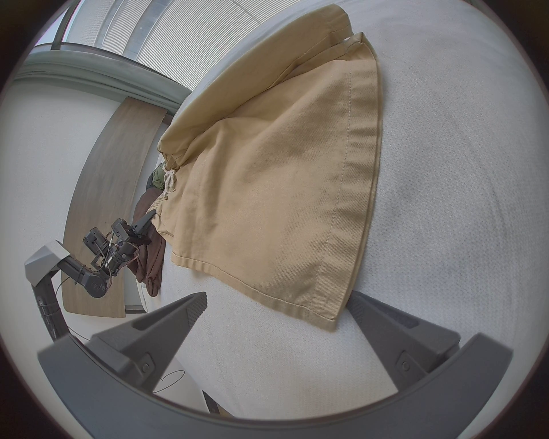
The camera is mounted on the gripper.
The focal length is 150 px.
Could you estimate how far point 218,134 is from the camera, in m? 0.160 m
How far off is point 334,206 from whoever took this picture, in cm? 8.7 cm
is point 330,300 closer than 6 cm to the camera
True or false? False
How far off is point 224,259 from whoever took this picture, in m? 0.147 m
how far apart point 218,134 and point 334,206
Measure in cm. 16.0 cm
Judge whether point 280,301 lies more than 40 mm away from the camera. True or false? True
